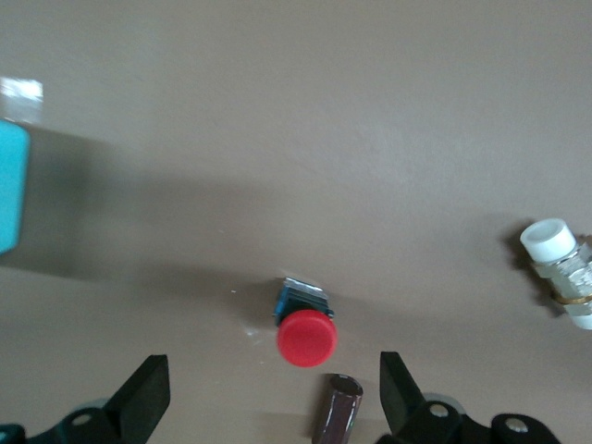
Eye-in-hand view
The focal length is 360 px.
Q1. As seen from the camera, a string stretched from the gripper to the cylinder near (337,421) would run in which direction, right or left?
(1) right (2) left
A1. (1)

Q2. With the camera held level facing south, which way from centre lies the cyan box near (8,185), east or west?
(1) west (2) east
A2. (2)

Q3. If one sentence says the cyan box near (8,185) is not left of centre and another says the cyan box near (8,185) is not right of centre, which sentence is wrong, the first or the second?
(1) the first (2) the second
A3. (1)

